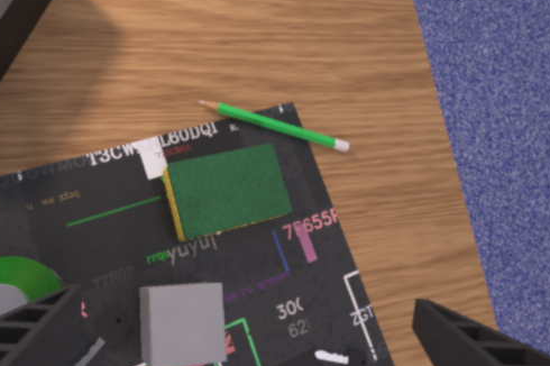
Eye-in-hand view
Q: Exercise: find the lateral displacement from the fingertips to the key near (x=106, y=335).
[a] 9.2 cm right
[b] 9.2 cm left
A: [b]
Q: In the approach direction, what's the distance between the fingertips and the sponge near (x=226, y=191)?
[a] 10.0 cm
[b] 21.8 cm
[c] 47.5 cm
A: [b]
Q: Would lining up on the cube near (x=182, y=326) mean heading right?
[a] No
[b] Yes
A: [a]
